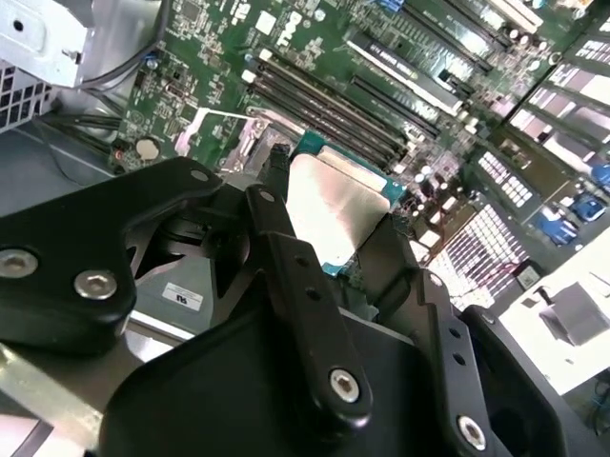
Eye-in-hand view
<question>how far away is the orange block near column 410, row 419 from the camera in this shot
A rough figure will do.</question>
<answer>I'd need a view that shows the orange block, and this one doesn't.</answer>
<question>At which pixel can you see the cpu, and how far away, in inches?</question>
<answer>column 338, row 205, 6 inches</answer>
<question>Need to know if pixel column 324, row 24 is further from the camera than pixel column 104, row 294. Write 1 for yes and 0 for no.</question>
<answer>1</answer>
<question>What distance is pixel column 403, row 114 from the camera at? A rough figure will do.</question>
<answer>13 inches</answer>
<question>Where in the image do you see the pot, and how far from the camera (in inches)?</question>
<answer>There isn't a pot in this view.</answer>
